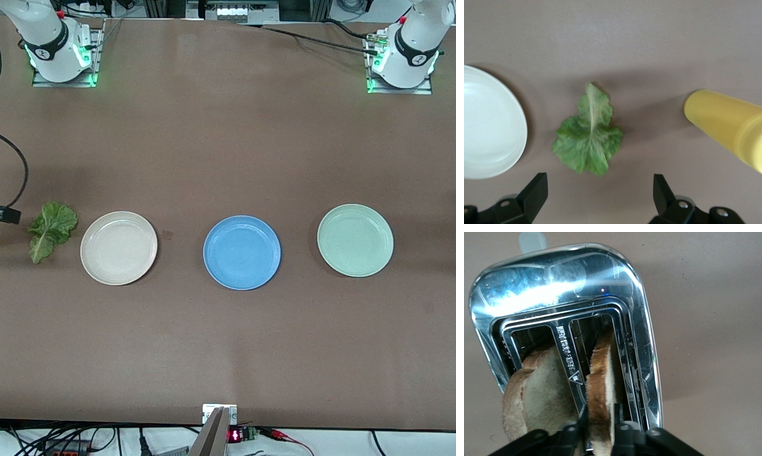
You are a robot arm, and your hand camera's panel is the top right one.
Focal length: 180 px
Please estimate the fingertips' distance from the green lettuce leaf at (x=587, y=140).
16.1 centimetres.
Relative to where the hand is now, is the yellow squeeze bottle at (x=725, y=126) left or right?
Right.
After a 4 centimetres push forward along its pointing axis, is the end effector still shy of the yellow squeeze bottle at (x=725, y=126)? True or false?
True.
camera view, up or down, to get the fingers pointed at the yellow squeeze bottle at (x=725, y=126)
Up.
